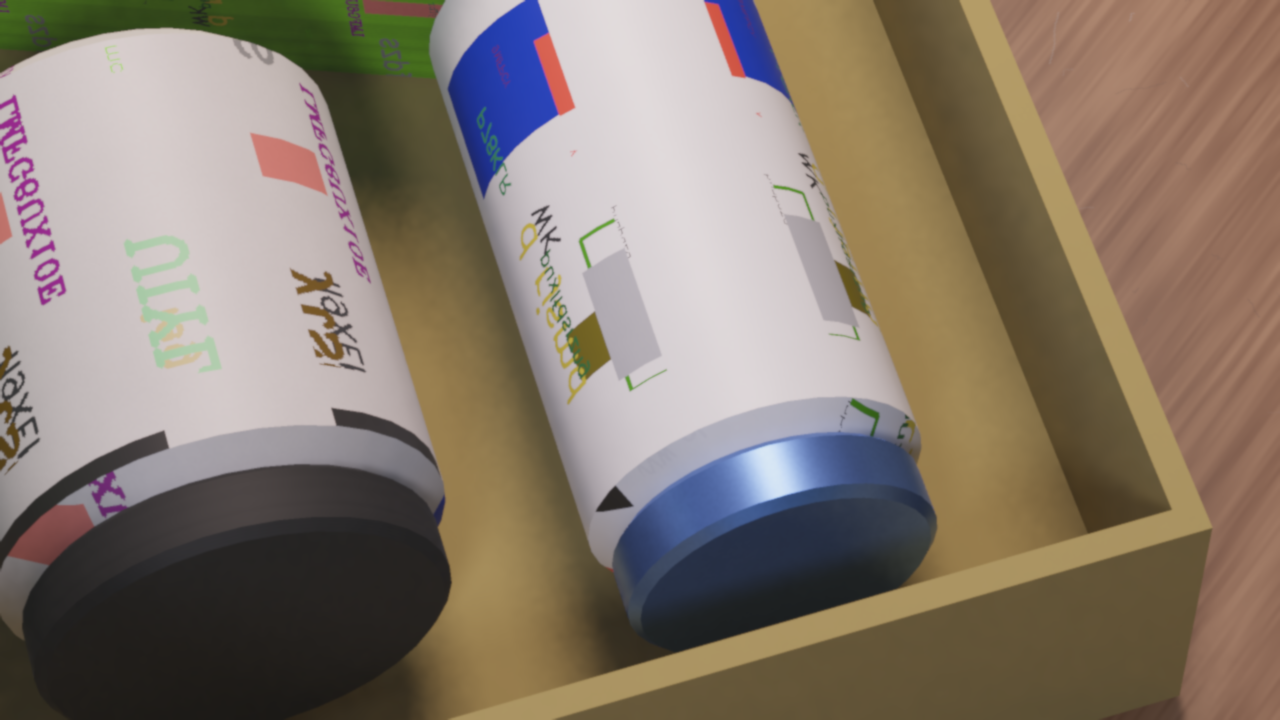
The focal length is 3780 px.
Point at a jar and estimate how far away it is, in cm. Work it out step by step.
Location: (686, 309)
Edge pixels: (523, 343), (844, 238)
Apparent size = sqrt((844 - 523)^2 + (343 - 238)^2) = 338 px
Physical size: about 6.8 cm
Depth = focal length * physical size / apparent size = 3780 * 6.8 / 338 = 76.0 cm
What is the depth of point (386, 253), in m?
0.822
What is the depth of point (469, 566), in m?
0.784
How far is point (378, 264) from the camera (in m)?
0.821
